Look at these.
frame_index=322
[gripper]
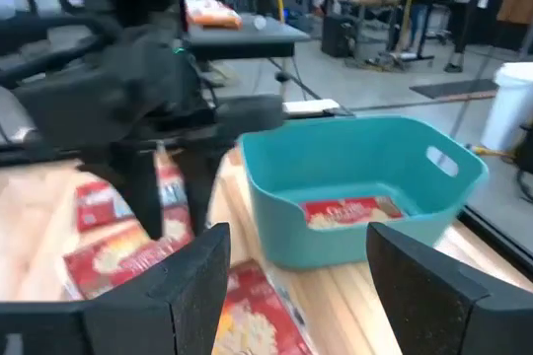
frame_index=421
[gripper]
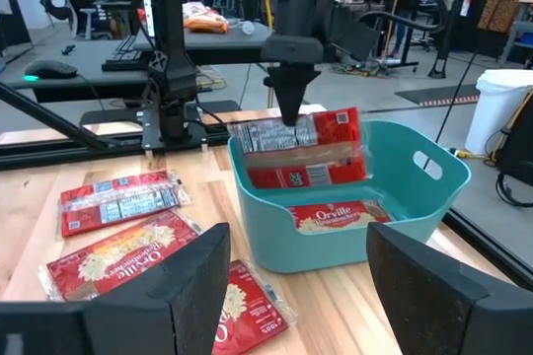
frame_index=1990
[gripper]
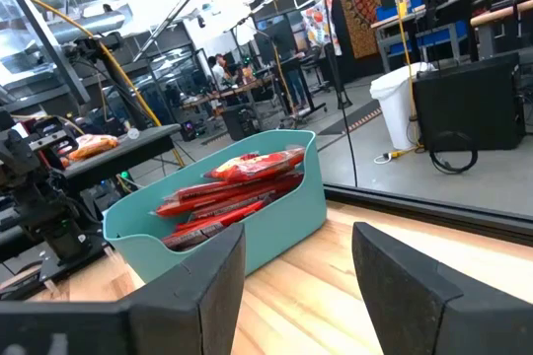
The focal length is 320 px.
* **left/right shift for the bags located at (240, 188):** 52 millimeters left
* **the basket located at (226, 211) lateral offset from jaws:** 67 millimeters left
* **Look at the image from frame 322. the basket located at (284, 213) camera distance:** 322 millimeters
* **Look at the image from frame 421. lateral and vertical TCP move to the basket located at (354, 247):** 85 millimeters right, then 149 millimeters down
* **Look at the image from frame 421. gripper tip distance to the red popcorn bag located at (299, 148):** 322 millimeters
